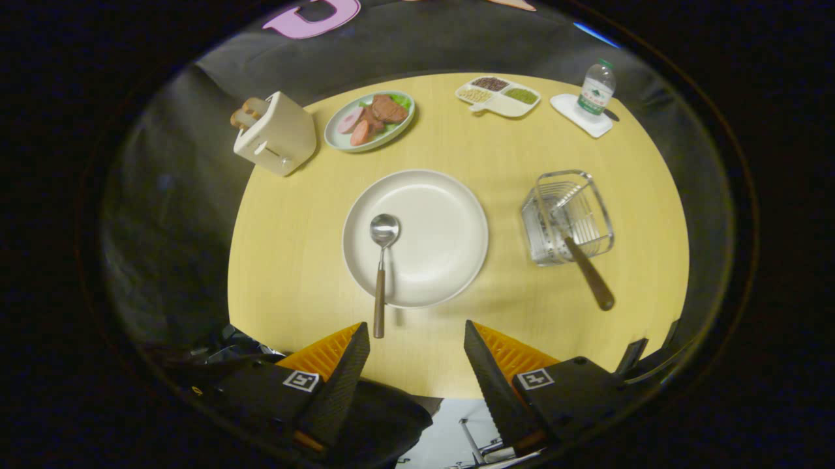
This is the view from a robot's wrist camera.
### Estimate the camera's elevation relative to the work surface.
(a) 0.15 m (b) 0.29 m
b

